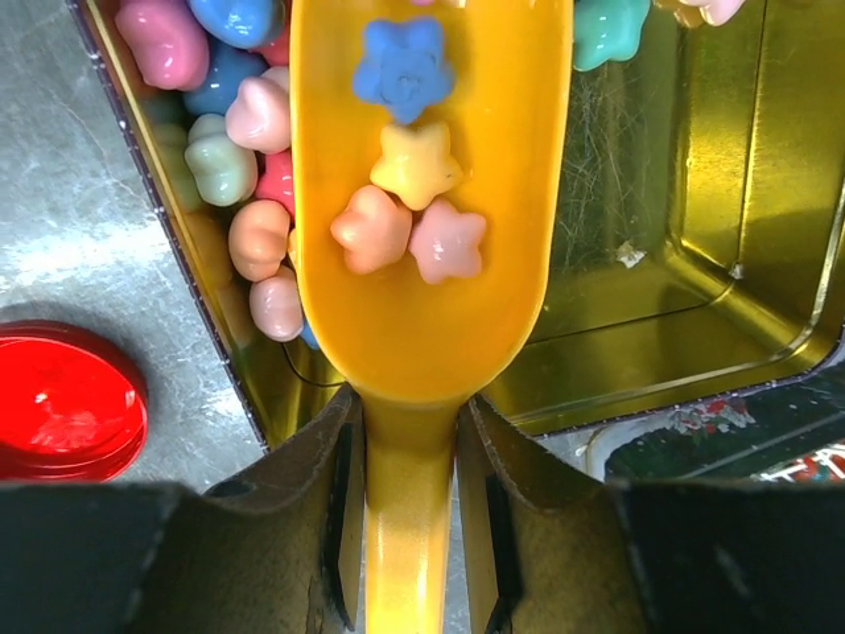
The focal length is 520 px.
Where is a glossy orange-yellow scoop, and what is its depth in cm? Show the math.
Location: (417, 346)
Endpoints: (309, 317), (536, 317)
Size in the image = 536 - 309 = 227 px
True size: about 5.3 cm
Depth = focal length * true size / size in the image = 520 * 5.3 / 227 = 12.1 cm
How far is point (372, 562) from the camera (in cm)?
13.4
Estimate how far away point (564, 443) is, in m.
0.260
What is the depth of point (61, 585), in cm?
3.3
